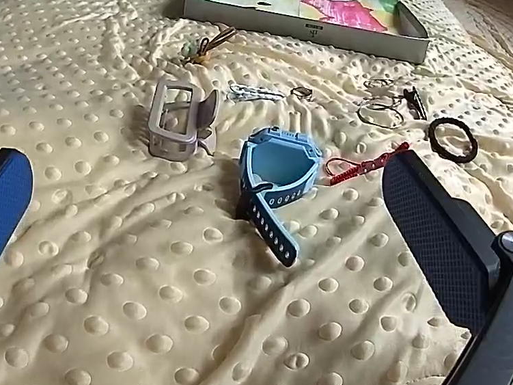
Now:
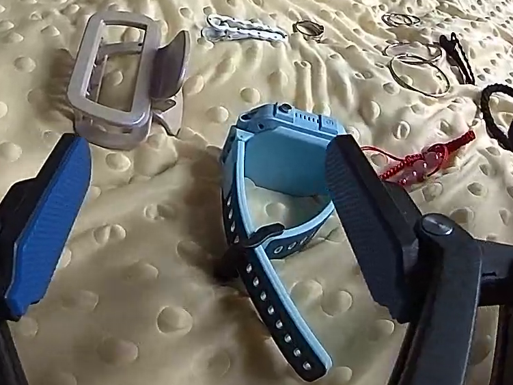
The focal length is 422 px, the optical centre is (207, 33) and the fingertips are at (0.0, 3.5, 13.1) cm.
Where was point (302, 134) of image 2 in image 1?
[285, 142]
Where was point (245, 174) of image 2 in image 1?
[252, 165]
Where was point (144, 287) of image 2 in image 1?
[196, 217]
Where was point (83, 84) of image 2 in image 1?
[157, 122]
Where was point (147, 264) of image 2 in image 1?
[197, 207]
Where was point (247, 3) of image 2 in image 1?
[258, 77]
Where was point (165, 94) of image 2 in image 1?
[205, 126]
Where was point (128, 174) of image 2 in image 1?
[183, 170]
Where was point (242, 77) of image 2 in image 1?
[253, 121]
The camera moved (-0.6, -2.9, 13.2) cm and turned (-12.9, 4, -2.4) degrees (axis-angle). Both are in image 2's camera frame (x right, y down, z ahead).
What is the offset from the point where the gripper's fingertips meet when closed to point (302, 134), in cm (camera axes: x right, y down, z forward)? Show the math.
In image 1: (285, 142)
Lens distortion: small
Without the rotation = (285, 142) rotated by (12.9, -4, 2.4) degrees = (250, 46)
Disparity in y = 46 - 134 = -88 px
Pixels from centre = 46 - 33 = 13 px
Depth = (focal length * move down - pixels from centre * move ahead) / disparity = (422 * (-2.9) - 13 * 13.2) / (-88) = (-1223.8 - 171.6) / (-88) = -1395.4 / (-88) = 15.9 cm
Right of the camera: about 3.7 cm
Down from the camera: about 3.9 cm
Offset = (right, down, depth) - fingertips = (3.7, 3.9, 15.9) - (0.0, 3.5, 13.1) = (3.7, 0.4, 2.8) cm
If I closed now, would that point be between the fingertips? no
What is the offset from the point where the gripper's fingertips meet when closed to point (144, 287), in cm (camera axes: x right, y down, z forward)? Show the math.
In image 1: (196, 217)
Lens distortion: too large to triangulate
Estimated depth: about 12.0 cm
Right of the camera: about -2.1 cm
Down from the camera: about 8.4 cm
Offset = (right, down, depth) - fingertips = (-2.1, 8.4, 12.0) - (0.0, 3.5, 13.1) = (-2.1, 4.9, -1.1) cm
If I closed now, would that point be between the fingertips? no
